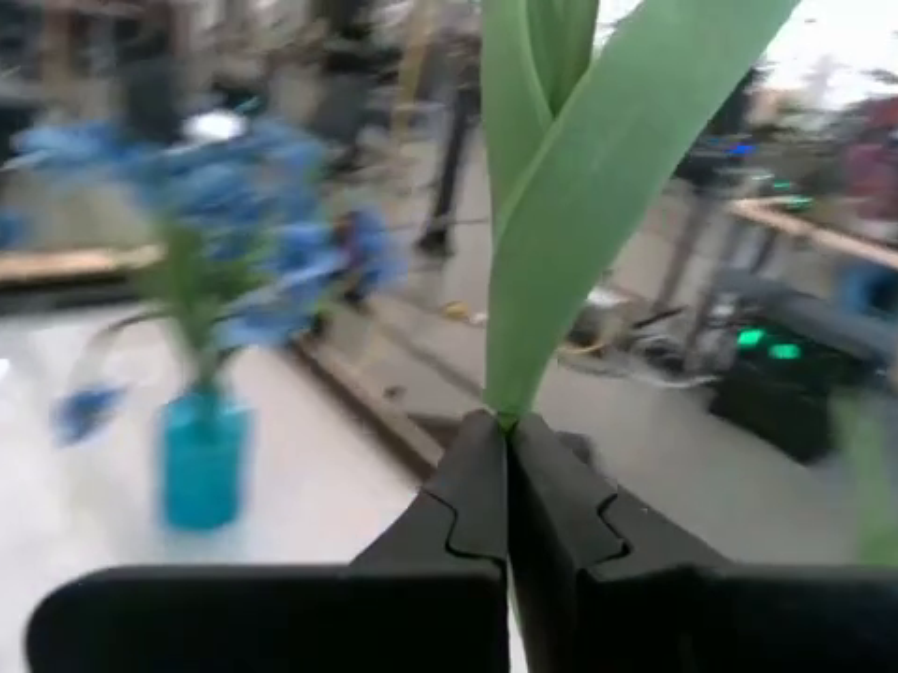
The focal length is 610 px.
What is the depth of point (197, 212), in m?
0.322
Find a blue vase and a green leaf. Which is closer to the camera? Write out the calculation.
Blue vase: pixel (206, 419), depth: about 41.9 cm
Green leaf: pixel (681, 53), depth: about 8.3 cm
Compare the depths: 8.3 < 41.9
Answer: green leaf
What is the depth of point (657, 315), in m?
3.343
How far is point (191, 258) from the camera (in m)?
0.345
